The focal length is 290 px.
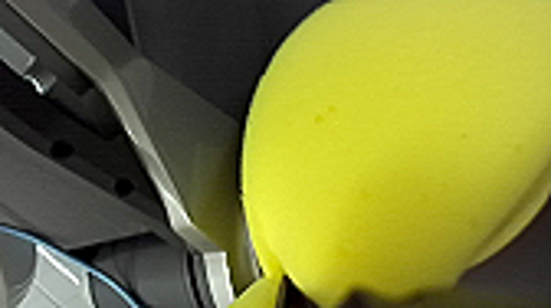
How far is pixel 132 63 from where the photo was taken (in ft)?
0.499

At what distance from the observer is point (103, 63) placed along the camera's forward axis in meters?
0.144

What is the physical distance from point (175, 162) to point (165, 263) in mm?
65

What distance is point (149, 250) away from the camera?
17.7cm

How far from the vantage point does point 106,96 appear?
0.482ft

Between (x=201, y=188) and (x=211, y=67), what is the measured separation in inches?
7.40

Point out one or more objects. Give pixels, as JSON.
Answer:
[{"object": "bright yellow sponge", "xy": [395, 149]}]

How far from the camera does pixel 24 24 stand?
0.134 m

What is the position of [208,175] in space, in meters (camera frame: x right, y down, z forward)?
(-0.032, 0.010, 0.156)

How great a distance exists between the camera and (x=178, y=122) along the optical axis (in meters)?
0.157

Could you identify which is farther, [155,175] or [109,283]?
[109,283]

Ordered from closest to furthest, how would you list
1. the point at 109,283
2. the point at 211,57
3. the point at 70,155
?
the point at 70,155
the point at 109,283
the point at 211,57

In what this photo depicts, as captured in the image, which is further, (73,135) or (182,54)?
(182,54)

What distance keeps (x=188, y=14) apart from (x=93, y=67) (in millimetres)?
199

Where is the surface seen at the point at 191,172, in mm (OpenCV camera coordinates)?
(-40, 8, 151)

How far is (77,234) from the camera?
17.6 centimetres

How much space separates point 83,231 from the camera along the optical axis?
17.0 centimetres

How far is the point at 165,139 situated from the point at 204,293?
87 mm
